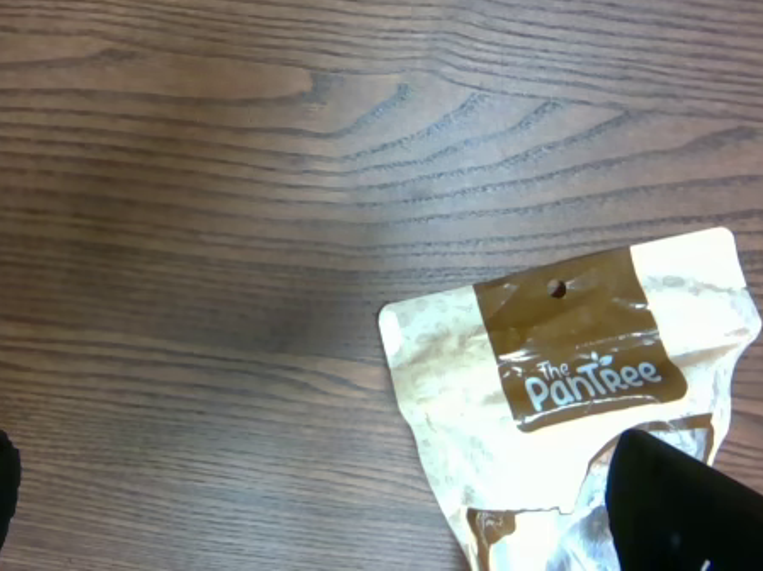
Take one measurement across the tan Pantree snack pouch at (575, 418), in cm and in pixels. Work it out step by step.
True span ≈ 14.7 cm
Opposite edges: (420, 457), (730, 380)
Apparent span = √((730 − 420)² + (457 − 380)²) = 319 px
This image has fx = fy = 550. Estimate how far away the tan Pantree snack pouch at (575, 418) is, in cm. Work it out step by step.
Distance = focal length × true span ÷ apparent span = 550 × 14.7 ÷ 319 = 25.3 cm
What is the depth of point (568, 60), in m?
0.228
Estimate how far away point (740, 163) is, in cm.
23.5
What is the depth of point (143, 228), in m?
0.241
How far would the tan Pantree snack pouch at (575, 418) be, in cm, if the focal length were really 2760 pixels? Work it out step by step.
Distance = focal length × true span ÷ apparent span = 2760 × 14.7 ÷ 319 = 127.2 cm
